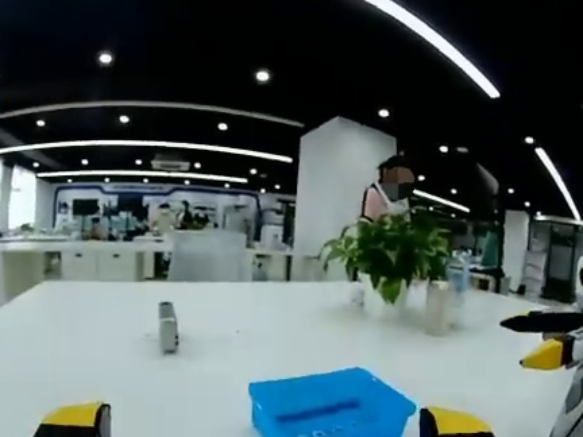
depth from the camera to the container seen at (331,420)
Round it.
29 cm
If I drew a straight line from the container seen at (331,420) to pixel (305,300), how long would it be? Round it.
66 cm
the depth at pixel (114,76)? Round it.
245 cm
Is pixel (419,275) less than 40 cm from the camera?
no
